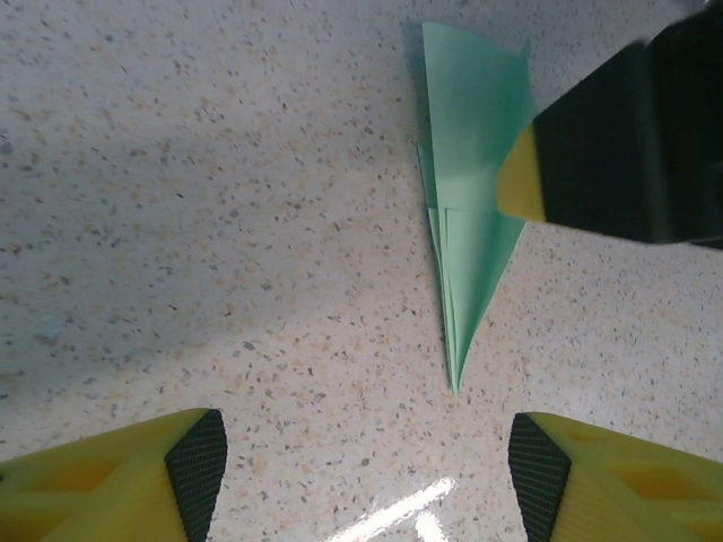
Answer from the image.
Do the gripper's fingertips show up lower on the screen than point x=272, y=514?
no
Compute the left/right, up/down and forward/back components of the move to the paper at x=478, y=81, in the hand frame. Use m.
right 0.065 m, up 0.054 m, forward 0.220 m
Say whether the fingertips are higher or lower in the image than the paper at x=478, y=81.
lower
